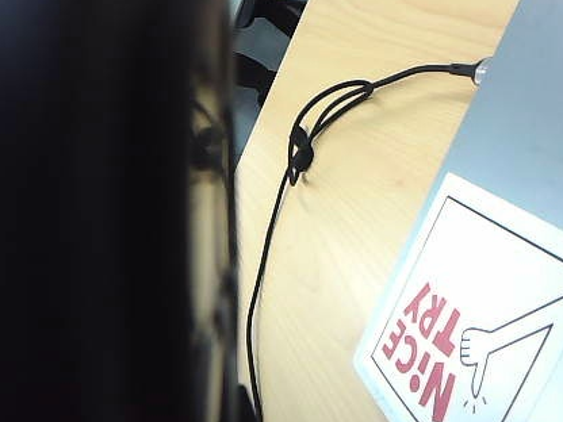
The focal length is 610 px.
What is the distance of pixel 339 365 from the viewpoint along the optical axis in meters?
0.332

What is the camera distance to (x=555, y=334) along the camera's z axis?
7.25 inches

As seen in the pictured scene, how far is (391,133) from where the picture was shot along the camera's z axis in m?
0.358

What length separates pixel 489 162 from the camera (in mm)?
235

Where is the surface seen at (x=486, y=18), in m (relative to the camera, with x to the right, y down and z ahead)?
(0.102, -0.096, 0.305)

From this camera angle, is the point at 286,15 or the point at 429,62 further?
the point at 286,15

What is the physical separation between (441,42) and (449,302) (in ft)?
0.547

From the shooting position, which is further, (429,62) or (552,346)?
(429,62)

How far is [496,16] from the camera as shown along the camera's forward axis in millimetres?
298

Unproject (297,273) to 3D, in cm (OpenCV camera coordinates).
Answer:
(1.0, 4.2, 41.8)

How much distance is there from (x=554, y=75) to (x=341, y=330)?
17.9 cm

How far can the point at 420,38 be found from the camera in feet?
1.191

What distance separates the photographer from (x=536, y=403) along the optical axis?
0.601ft

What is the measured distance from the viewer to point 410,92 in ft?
1.157

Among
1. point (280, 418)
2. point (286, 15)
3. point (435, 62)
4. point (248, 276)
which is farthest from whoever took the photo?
point (286, 15)

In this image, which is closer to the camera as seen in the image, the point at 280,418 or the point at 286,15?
the point at 280,418

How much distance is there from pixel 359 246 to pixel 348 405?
85 mm

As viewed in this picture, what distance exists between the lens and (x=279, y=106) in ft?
1.898

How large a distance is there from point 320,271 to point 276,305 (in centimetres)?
6.0

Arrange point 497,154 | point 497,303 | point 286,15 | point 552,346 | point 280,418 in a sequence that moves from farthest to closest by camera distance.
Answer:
point 286,15 → point 280,418 → point 497,154 → point 497,303 → point 552,346

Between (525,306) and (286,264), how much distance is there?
25.4 centimetres

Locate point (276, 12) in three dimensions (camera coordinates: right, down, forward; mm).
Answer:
(-12, -515, 1571)

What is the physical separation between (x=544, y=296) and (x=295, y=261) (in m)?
0.246
